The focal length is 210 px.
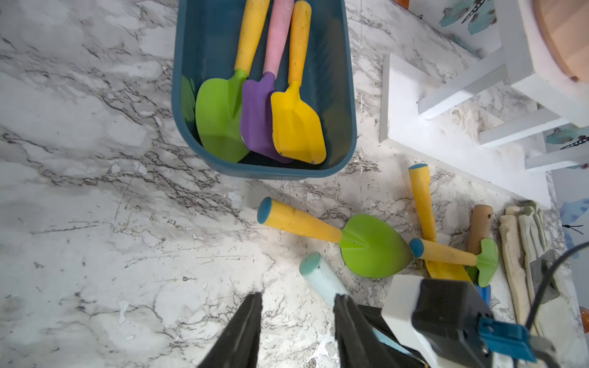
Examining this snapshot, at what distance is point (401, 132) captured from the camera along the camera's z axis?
0.314 metres

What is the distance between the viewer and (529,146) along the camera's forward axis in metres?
0.476

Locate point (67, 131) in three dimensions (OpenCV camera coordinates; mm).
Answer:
(-196, -45, 175)

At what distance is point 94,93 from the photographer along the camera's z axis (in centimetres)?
18.8

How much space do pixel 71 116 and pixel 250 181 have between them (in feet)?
0.528

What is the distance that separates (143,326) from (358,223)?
0.760 feet

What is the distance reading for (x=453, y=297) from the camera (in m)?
0.107

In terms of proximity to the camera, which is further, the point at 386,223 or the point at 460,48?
the point at 460,48

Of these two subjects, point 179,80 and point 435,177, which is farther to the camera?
point 435,177

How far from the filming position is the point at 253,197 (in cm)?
22.5

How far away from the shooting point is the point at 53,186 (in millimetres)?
166

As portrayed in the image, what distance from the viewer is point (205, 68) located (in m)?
0.227

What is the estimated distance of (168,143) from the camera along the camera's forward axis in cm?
20.3

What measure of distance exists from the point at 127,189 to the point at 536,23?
398 millimetres

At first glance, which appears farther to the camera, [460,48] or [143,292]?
[460,48]

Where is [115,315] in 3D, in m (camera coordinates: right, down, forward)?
(-0.146, 0.096, 0.166)

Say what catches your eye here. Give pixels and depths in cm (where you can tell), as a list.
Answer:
- yellow handle (304, 223): 21.3 cm
- dark teal storage box (187, 96)

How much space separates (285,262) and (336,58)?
228mm
